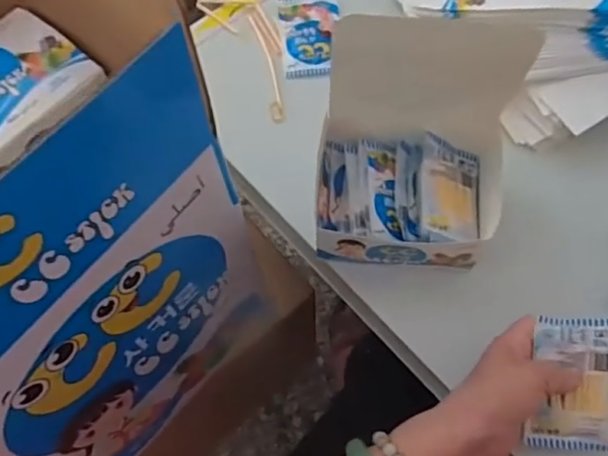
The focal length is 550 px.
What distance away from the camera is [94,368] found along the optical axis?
445mm

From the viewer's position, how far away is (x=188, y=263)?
19.05 inches

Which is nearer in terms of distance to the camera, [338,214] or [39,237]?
[39,237]

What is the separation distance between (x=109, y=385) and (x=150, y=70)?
0.301 metres

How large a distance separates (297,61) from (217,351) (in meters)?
0.325

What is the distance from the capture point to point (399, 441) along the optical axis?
0.360m

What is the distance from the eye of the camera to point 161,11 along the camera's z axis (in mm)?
341

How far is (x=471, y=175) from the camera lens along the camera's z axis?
504mm

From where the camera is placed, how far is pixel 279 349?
1073 mm

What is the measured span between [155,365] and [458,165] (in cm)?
34.5

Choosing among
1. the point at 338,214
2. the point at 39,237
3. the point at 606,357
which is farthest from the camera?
the point at 338,214

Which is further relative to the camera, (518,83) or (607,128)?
(607,128)

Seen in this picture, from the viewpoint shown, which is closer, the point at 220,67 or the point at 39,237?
the point at 39,237

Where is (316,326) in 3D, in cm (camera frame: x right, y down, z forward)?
(2.5, 20.9, 112.2)

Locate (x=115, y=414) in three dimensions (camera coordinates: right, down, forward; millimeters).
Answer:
(-192, 192, 545)

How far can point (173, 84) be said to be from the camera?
0.337 meters

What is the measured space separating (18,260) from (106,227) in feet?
0.201

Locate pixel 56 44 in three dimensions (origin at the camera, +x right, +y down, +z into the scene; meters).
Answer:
(-0.190, -0.136, 0.453)

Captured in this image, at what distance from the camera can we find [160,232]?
41.8 centimetres

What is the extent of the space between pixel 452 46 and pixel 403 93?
0.166ft

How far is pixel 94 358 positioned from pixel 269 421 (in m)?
0.690

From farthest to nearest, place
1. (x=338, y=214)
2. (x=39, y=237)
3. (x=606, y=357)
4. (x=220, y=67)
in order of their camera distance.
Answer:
(x=220, y=67) > (x=338, y=214) > (x=606, y=357) > (x=39, y=237)

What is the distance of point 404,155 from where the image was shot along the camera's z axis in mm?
506
